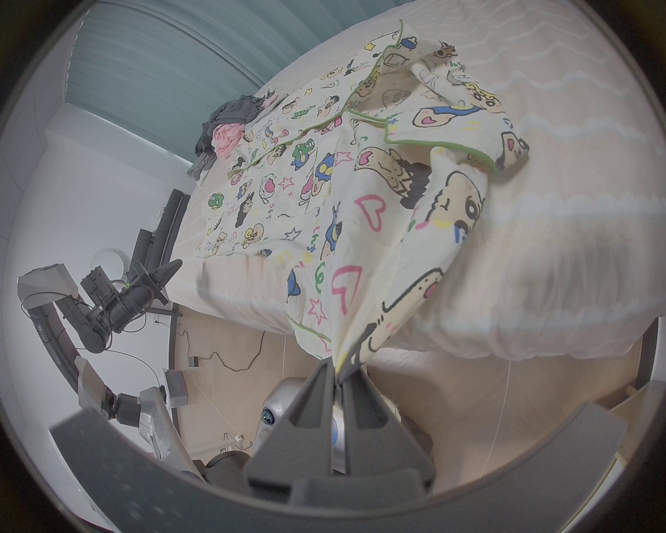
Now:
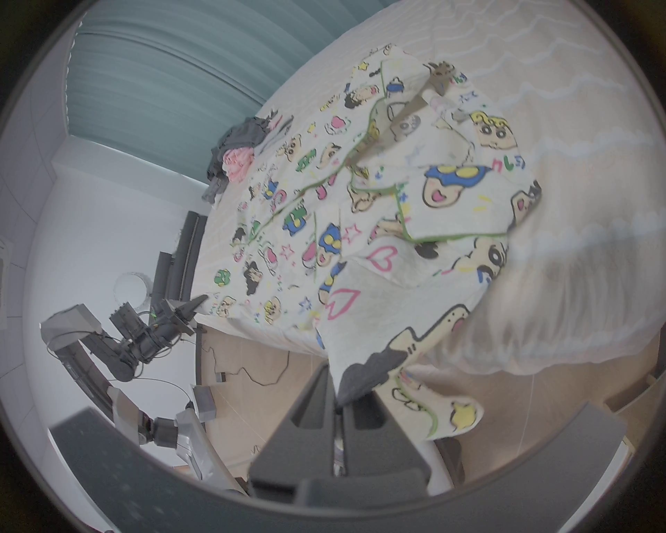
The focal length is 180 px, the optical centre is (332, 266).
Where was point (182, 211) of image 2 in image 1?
[167, 189]
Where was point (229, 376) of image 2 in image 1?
[201, 361]
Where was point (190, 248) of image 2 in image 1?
[171, 228]
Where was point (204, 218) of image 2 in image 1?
[187, 197]
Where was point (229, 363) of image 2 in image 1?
[202, 347]
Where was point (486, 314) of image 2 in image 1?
[464, 274]
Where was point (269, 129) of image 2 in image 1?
[263, 107]
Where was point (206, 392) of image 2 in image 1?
[178, 377]
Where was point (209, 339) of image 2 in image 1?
[184, 323]
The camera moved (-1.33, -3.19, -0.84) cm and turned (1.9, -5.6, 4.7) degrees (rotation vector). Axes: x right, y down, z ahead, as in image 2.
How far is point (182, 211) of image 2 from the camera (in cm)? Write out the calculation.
In image 1: (167, 189)
Lens distortion: too large to triangulate
Depth by eye ≈ 197.9 cm
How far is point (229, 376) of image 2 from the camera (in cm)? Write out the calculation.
In image 1: (201, 361)
Lens distortion: too large to triangulate
Depth by eye ≈ 127.7 cm
